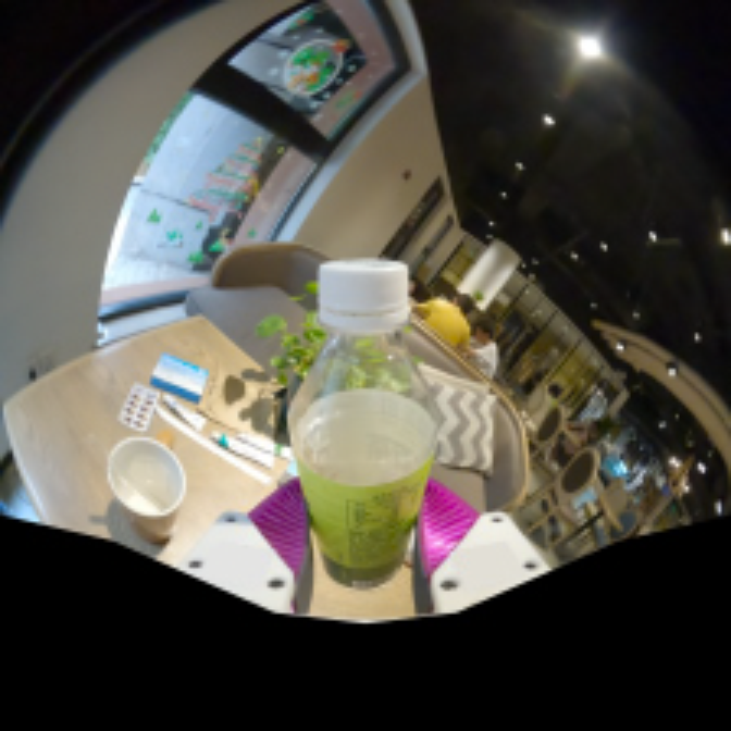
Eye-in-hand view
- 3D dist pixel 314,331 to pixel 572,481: 8.6 ft
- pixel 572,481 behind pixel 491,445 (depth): 1.9 ft
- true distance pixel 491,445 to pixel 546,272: 16.9 ft
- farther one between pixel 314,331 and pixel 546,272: pixel 546,272
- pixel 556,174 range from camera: 6.7 ft
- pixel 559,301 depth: 15.7 ft
